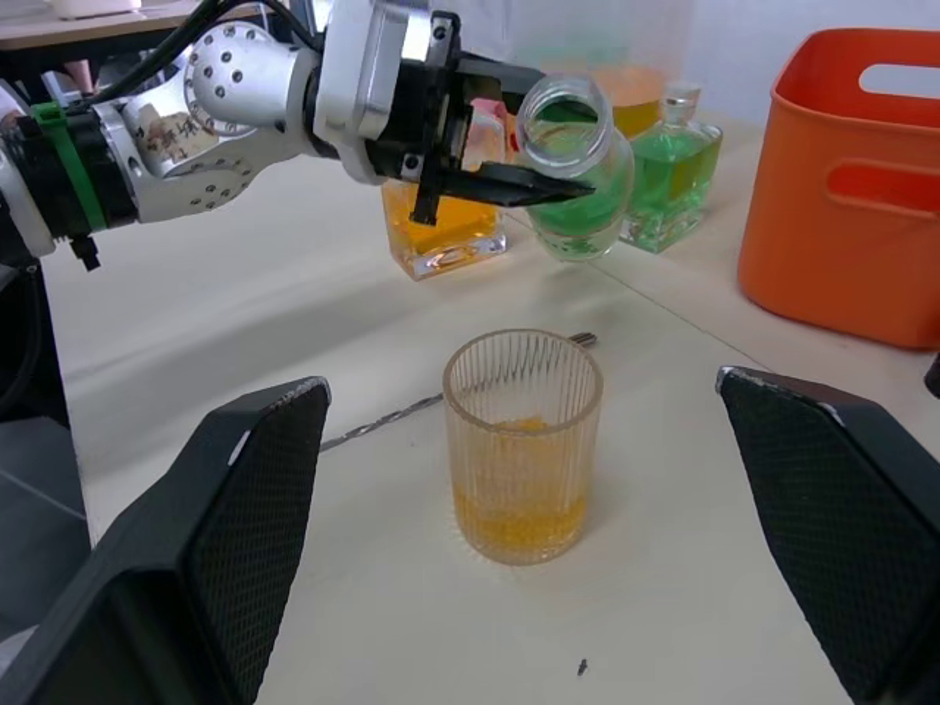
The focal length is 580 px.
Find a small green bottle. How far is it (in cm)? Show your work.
Pixel: (677, 153)
Endpoints: (649, 251), (691, 84)
Apparent size = sqrt((691 - 649)**2 + (251 - 84)**2) = 172 px
Real size ~ 13.5 cm
Distance = focal length * real size / apparent size = 580 * 13.5 / 172 = 45.5 cm
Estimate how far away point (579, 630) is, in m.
0.251
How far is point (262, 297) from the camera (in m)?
0.458
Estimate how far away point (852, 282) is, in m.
0.374
